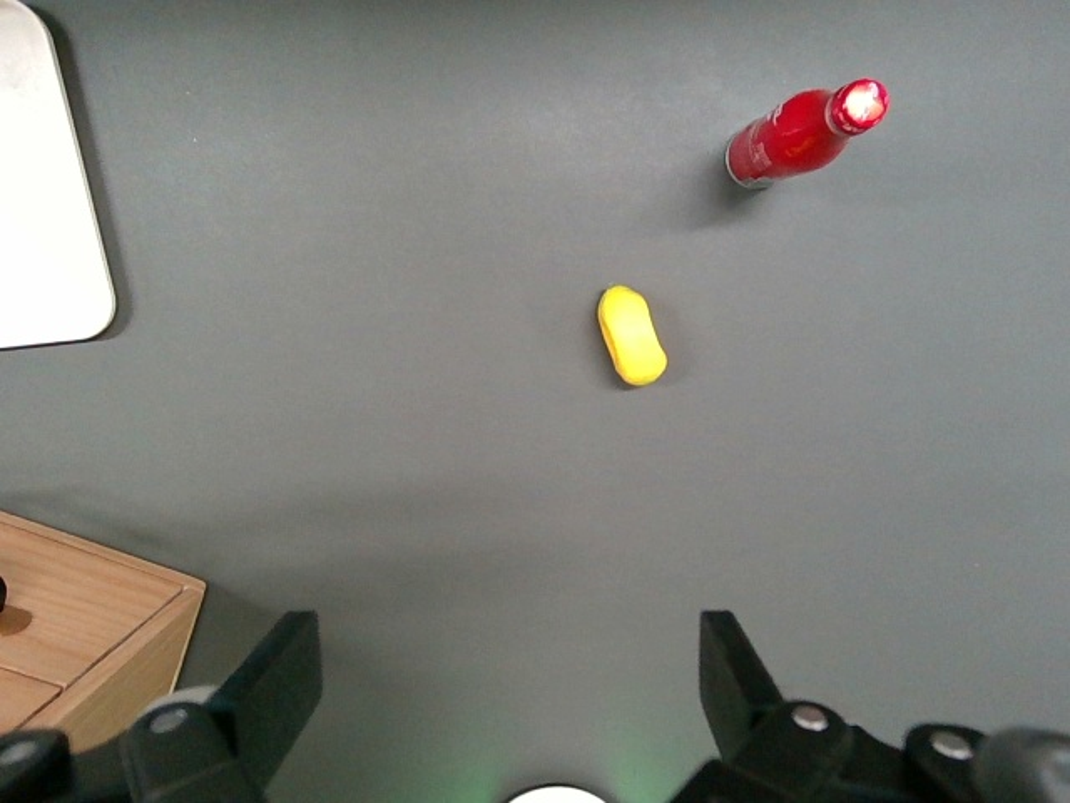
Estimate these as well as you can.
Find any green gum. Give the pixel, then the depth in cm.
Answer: I don't see any green gum in this image.
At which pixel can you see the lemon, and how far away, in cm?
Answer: (632, 335), 53 centimetres
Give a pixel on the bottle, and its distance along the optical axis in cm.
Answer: (803, 134), 41 centimetres
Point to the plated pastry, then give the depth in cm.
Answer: I can't tell, because I don't see any plated pastry.
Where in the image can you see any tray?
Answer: (52, 203)
